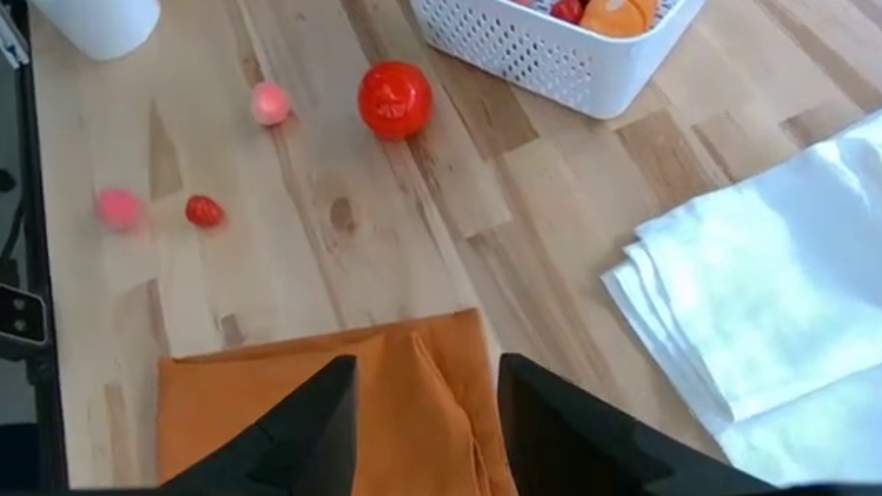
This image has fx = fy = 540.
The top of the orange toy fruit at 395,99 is 0.044 m above the tabletop.
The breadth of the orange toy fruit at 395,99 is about 0.053 m.
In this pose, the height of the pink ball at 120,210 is 0.023 m.
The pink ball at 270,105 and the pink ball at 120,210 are 0.148 m apart.
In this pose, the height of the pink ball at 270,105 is 0.027 m.
